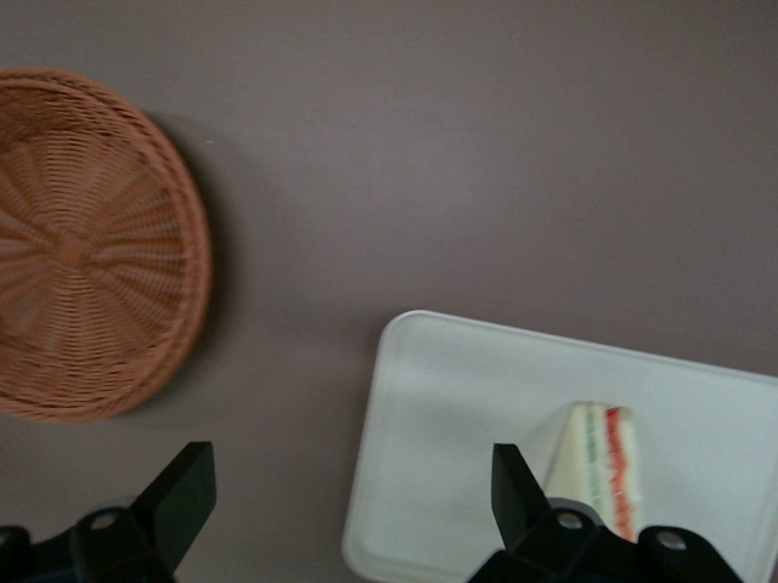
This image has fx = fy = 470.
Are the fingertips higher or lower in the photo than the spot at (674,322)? lower
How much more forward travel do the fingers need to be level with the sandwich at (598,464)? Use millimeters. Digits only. 222
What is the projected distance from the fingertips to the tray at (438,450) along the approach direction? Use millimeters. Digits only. 253
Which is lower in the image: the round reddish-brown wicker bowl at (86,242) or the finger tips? the finger tips
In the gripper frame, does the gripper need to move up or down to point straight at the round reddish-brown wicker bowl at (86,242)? up
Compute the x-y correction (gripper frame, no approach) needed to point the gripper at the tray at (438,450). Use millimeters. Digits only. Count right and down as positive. (56, 132)
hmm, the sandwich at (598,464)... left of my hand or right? right
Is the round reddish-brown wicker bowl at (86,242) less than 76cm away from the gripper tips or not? yes
